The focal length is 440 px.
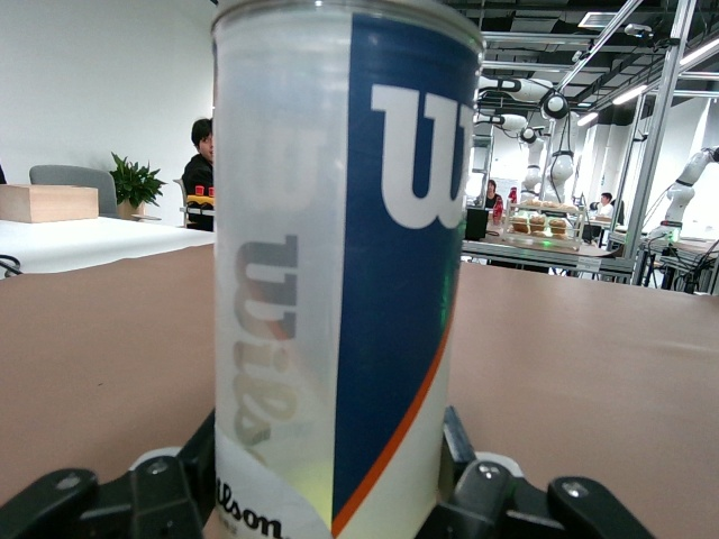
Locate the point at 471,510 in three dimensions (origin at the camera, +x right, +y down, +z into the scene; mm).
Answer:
(23, 50, 92)

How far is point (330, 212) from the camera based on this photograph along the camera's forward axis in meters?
0.09

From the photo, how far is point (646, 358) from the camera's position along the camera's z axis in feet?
1.75

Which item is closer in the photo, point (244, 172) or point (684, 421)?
point (244, 172)

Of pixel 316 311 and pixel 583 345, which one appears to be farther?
pixel 583 345

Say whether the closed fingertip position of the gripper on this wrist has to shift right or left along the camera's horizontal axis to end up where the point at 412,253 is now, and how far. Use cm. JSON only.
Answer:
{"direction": "right", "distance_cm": 2.1}

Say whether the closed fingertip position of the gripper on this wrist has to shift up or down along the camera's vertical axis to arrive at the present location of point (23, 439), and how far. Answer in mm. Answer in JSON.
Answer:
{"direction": "down", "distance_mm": 40}

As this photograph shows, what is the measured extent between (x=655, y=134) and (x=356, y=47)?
197.0cm

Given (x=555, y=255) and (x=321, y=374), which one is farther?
(x=555, y=255)

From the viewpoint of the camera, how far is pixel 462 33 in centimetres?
9.0

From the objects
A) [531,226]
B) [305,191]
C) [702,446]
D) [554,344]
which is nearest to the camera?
[305,191]

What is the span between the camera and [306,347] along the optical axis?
0.297 feet

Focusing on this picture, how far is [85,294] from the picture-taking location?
56.1cm

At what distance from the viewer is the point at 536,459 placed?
0.983 ft

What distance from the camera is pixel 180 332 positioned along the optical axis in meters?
0.46

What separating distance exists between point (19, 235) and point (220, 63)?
1136 mm

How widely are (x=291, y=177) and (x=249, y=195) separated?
1.0 centimetres

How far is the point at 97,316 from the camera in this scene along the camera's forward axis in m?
0.49

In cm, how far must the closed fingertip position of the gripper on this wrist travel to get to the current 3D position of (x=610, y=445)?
26.6

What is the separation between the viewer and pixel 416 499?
10.6cm

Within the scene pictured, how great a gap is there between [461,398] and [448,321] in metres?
0.30

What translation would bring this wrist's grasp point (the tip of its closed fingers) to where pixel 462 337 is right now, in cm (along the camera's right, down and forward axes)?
(13.5, 1.7, 38.2)

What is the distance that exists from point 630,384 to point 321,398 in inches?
18.29

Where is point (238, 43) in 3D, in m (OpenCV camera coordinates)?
(-0.025, -0.046, 0.086)

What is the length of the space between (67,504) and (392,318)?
0.08 metres

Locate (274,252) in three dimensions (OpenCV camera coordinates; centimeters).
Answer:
(-1.8, -0.5, 8.9)

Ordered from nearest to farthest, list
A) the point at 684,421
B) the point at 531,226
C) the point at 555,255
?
1. the point at 684,421
2. the point at 555,255
3. the point at 531,226
